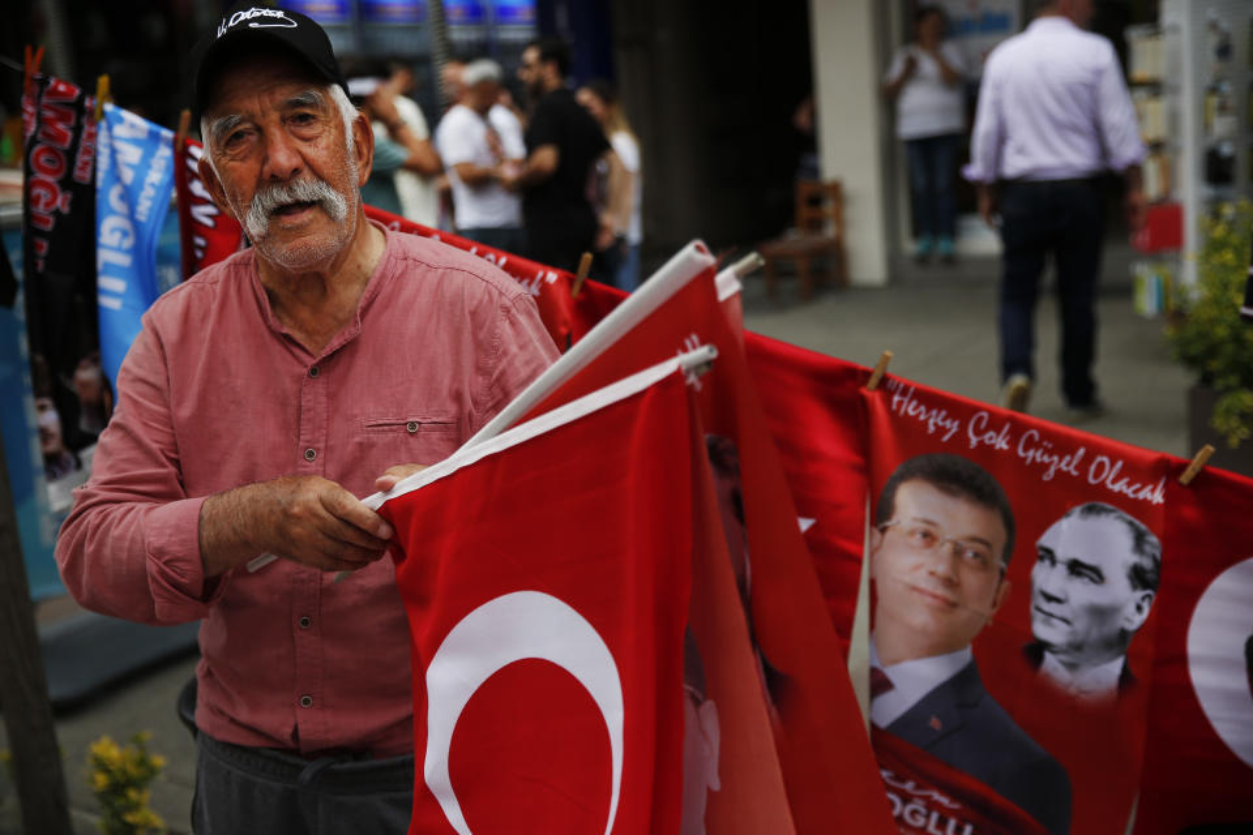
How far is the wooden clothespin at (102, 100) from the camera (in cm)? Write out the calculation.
Edges: (101, 74), (100, 120)
Physical size ~ 11.1 cm
Size in pixels = sqrt((101 - 100)**2 + (120 - 74)**2) = 46 px
Focal length ~ 1360 px
Distance from the camera = focal length * physical size / size in pixels = 1360 * 11.1 / 46 = 328.2 cm
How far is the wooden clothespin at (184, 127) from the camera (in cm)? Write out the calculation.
Edges: (186, 108), (179, 150)
Physical size ~ 9.9 cm
Size in pixels = sqrt((186 - 179)**2 + (150 - 108)**2) = 43 px
Distance from the camera = focal length * physical size / size in pixels = 1360 * 9.9 / 43 = 313.1 cm
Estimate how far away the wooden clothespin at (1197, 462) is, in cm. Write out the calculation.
Edges: (1212, 444), (1181, 484)
Physical size ~ 8.4 cm
Size in pixels = sqrt((1212 - 1181)**2 + (484 - 444)**2) = 51 px
Distance from the camera = focal length * physical size / size in pixels = 1360 * 8.4 / 51 = 224.0 cm
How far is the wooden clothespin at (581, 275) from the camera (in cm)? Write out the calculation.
Edges: (589, 251), (574, 298)
Physical size ~ 10.4 cm
Size in pixels = sqrt((589 - 574)**2 + (298 - 251)**2) = 49 px
Distance from the camera = focal length * physical size / size in pixels = 1360 * 10.4 / 49 = 288.7 cm
